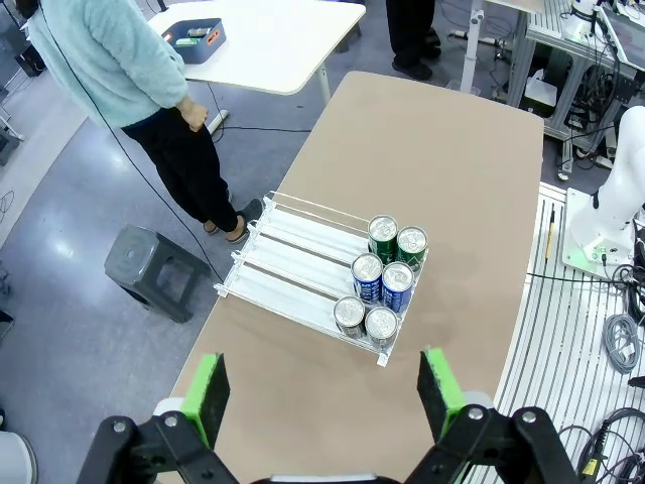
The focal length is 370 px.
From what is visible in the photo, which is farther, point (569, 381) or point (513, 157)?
point (513, 157)

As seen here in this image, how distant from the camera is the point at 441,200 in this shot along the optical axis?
78.1 centimetres

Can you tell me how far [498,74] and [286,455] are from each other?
2.63 metres

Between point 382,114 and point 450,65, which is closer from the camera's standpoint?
point 382,114

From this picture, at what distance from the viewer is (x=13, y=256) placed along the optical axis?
2.11 m

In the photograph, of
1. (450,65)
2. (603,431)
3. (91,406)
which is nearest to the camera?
(603,431)

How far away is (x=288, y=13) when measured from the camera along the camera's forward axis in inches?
49.77

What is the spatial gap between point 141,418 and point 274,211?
4.508 feet

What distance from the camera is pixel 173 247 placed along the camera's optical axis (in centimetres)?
152.7

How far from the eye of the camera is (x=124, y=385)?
5.163 feet

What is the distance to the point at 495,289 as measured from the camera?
0.68 meters

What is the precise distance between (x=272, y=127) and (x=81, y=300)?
161.9 centimetres

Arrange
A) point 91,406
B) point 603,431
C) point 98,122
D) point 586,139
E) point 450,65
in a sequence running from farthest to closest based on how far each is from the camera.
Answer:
point 450,65
point 586,139
point 91,406
point 98,122
point 603,431

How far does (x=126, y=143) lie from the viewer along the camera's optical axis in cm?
238.6

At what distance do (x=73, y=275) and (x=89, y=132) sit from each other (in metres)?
1.39

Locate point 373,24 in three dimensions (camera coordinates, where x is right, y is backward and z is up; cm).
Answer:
(41.0, -264.5, 184.9)

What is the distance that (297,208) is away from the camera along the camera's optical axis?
0.82m

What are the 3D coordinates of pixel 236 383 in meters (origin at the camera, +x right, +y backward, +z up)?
(-0.175, -0.670, -0.274)

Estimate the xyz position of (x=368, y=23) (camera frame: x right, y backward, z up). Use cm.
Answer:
(36.9, -265.5, 186.4)

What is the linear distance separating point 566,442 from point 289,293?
2.405ft

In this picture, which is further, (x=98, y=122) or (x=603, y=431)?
(x=98, y=122)

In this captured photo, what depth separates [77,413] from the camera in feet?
4.95

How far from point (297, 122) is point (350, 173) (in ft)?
4.94
